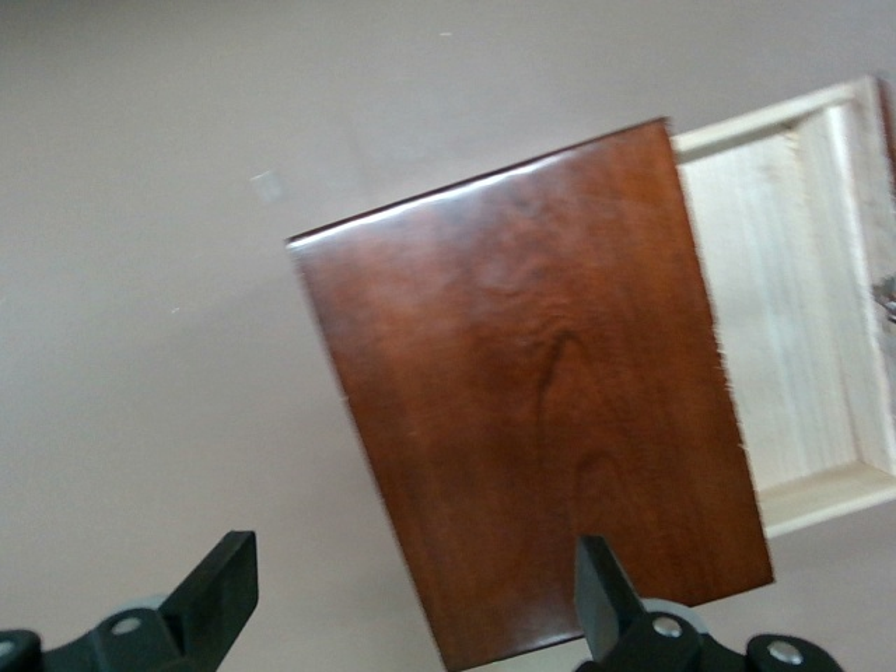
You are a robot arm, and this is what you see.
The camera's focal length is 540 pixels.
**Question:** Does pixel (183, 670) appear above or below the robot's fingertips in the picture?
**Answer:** below

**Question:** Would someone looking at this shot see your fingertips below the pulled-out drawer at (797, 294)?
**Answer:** yes

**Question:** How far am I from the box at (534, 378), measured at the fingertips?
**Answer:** 21.8 centimetres

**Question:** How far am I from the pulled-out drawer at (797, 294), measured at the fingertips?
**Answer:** 42.8 centimetres

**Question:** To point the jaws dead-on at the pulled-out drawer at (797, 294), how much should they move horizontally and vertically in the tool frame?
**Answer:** right: 30.0 centimetres, up: 7.6 centimetres

